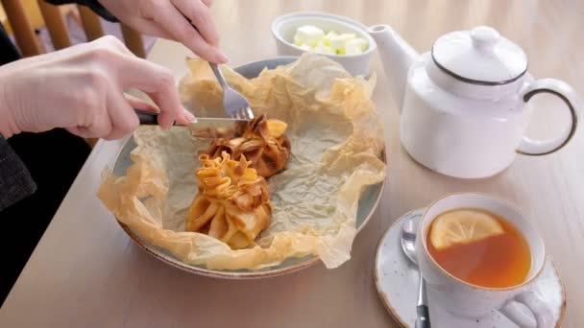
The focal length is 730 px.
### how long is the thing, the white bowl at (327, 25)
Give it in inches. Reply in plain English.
In real life, the white bowl at (327, 25) is about 4.5 in long.

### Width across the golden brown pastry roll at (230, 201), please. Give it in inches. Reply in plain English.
The golden brown pastry roll at (230, 201) measures 2.8 in across.

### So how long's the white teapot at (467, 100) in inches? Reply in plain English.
A ruler laid along the white teapot at (467, 100) would read about 7.6 in.

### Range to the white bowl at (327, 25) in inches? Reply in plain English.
The picture puts the white bowl at (327, 25) at a depth of 31.7 in.

